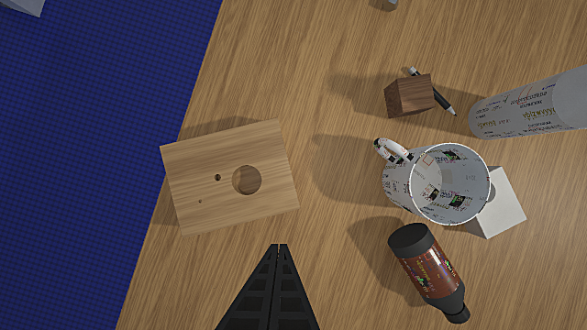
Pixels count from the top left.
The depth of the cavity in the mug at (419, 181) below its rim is 76 millimetres.
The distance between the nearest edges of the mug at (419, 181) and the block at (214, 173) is 109 millimetres.
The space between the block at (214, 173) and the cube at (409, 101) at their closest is 152 millimetres.
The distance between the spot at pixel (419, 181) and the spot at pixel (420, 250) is 97 millimetres.
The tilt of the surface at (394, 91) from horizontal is 89°.
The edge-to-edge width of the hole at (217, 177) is 8 millimetres.
